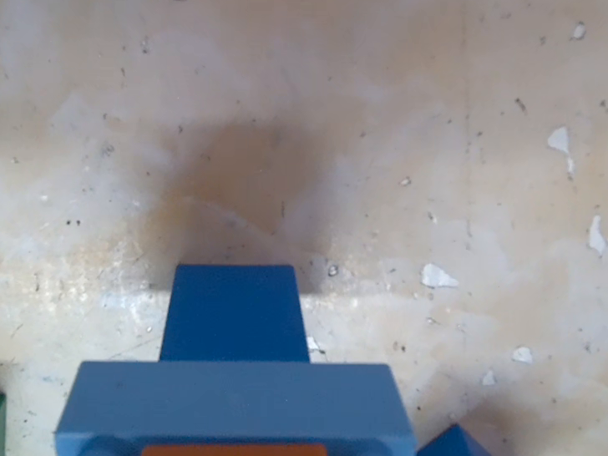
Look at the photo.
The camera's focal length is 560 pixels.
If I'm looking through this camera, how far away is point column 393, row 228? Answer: 0.151 m.
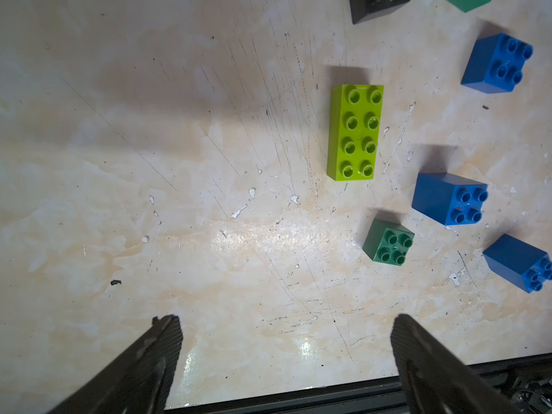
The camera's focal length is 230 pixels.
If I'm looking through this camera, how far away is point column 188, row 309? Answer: 0.211 m.
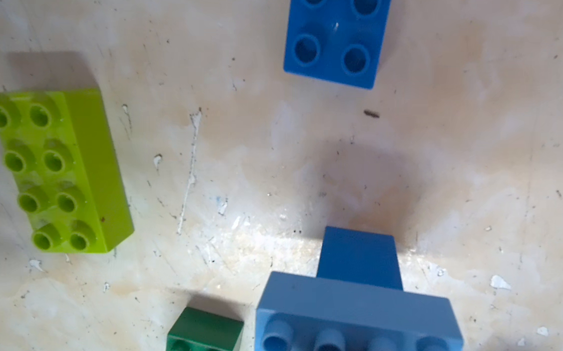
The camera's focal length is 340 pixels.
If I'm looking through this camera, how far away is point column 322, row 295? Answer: 0.108 m.
